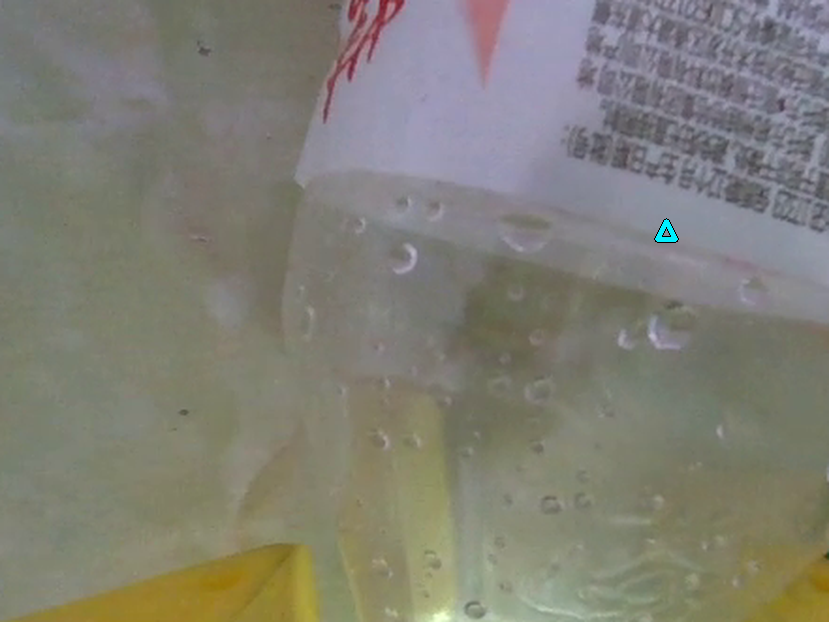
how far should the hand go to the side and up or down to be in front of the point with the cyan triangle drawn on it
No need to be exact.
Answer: Right 1 centimetre, up 5 centimetres
